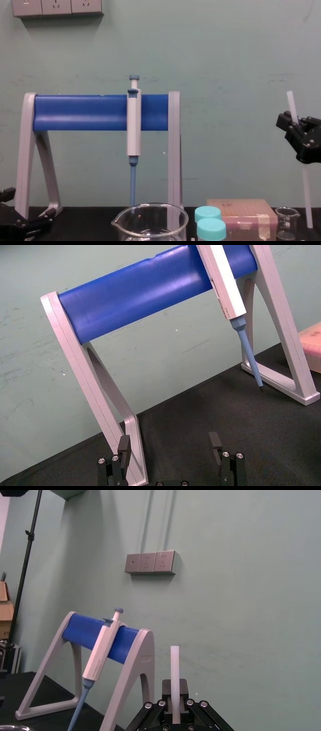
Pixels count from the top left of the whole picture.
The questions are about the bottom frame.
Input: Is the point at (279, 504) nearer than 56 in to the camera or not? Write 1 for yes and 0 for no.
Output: 1
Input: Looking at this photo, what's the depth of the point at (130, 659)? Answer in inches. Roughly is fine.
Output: Estimated at 14 in.
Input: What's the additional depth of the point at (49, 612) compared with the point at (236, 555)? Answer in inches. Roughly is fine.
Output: 27 in, approximately.
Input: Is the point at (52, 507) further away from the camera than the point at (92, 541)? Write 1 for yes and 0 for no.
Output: 1
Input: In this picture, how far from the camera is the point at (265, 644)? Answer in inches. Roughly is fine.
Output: The camera is 24 in from the point at (265, 644).
